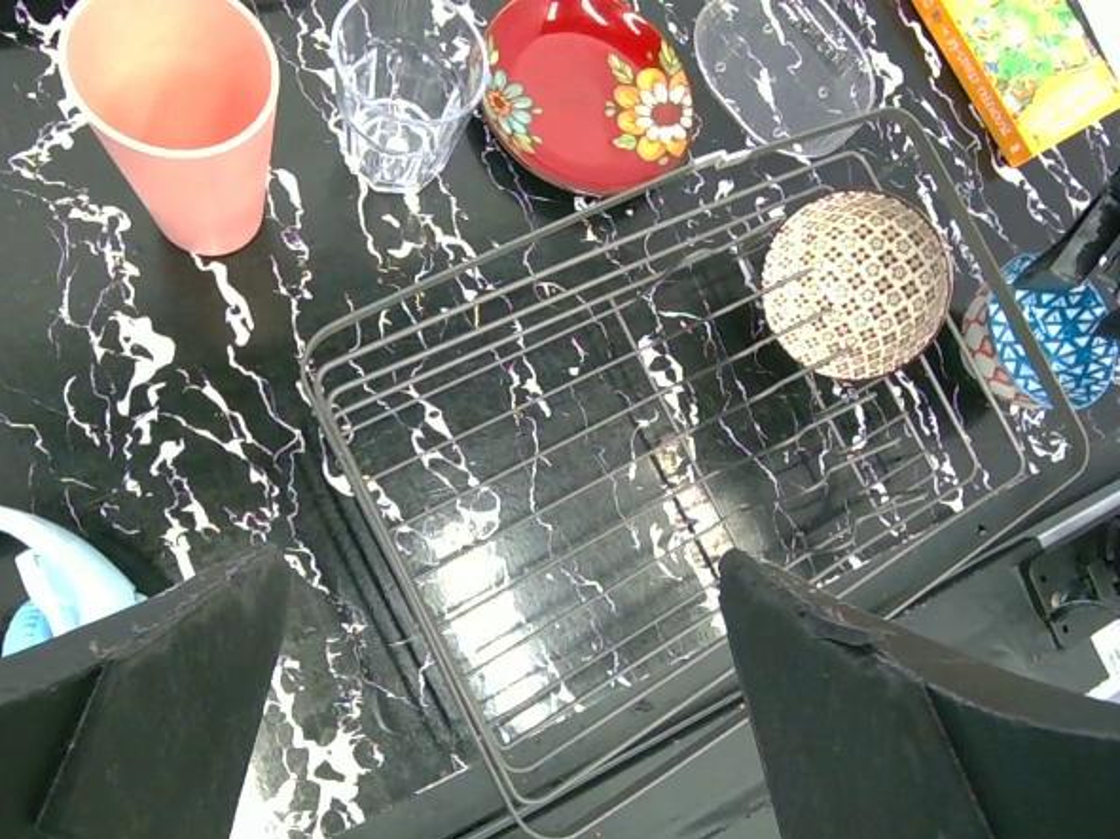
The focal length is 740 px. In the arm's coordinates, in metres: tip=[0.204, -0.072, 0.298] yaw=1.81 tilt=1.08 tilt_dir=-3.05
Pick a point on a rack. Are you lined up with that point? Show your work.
Rack: pixel (402, 571)
Where the gripper would land if lowered straight down: (374, 588)
Error right in the picture ≈ 0.016 m
Error up in the picture ≈ 0.011 m
Picture right, in the arm's axes = (cos(yaw), sin(yaw)) = (cos(1.81), sin(1.81)) = (-0.237, 0.972)
Picture up, in the arm's axes = (-sin(yaw), cos(yaw)) = (-0.972, -0.237)
Move = error right × picture right + error up × picture up = 0.016 × (-0.237, 0.972) + 0.011 × (-0.972, -0.237) = (-0.014, 0.013) m
Target = tip + move = (0.204, -0.072) + (-0.014, 0.013) = (0.190, -0.059) m
Length of the move = √((-0.014)² + 0.013²) = 0.019 m
Lined up (within 0.02 m)? 0.019 < 0.02, so yes
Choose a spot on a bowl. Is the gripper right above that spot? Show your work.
Bowl: pixel (853, 285)
Where the gripper would land if lowered straight down: (374, 588)
Error right in the picture ≈ 0.272 m
Error up in the picture ≈ 0.185 m
Picture right, in the arm's axes = (cos(yaw), sin(yaw)) = (cos(1.81), sin(1.81)) = (-0.237, 0.972)
Picture up, in the arm's axes = (-sin(yaw), cos(yaw)) = (-0.972, -0.237)
Move = error right × picture right + error up × picture up = 0.272 × (-0.237, 0.972) + 0.185 × (-0.972, -0.237) = (-0.244, 0.221) m
Target = tip + move = (0.204, -0.072) + (-0.244, 0.221) = (-0.040, 0.149) m
Length of the move = √((-0.244)² + 0.221²) = 0.329 m
Lined up (within 0.02 m)? 0.329 ≥ 0.02, so no
